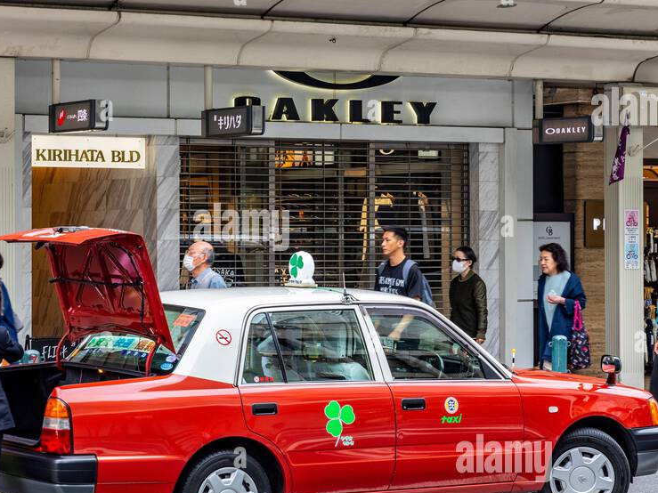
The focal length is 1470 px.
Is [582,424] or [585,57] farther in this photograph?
[585,57]

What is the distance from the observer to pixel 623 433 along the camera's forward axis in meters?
10.2

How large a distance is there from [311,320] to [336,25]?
7469 millimetres

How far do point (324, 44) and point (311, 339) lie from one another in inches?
307

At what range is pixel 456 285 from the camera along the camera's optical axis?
14.2 metres

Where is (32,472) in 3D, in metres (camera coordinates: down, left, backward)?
(1.31, 1.72, -8.45)

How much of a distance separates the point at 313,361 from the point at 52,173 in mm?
7129

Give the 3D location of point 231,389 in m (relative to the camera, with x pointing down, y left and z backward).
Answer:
(0.85, 0.58, -8.79)

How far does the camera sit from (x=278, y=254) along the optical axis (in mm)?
16902

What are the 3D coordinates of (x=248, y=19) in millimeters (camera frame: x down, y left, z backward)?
(-2410, 850, -15632)

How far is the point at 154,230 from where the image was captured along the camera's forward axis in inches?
632

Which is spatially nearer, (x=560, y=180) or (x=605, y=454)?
(x=605, y=454)

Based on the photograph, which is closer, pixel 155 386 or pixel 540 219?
pixel 155 386

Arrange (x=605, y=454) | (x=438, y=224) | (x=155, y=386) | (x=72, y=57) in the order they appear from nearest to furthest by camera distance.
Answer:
(x=155, y=386) < (x=605, y=454) < (x=72, y=57) < (x=438, y=224)

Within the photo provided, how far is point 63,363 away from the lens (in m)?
9.48

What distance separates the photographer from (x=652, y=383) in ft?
53.3

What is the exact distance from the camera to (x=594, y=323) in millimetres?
19003

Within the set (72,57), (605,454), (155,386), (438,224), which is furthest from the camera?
(438,224)

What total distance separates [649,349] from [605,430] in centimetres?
1055

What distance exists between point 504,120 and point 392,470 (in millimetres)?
9680

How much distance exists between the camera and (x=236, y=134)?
14.8 meters

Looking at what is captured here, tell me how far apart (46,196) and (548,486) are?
7.46 meters

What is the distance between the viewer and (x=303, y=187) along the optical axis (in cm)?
1715
